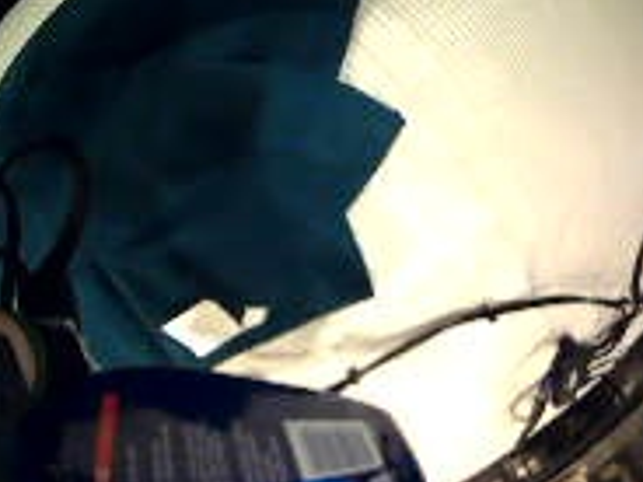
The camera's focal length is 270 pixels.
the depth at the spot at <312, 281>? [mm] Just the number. 165
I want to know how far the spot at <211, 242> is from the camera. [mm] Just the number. 148
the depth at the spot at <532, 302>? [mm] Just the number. 185
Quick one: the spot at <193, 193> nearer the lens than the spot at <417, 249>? yes
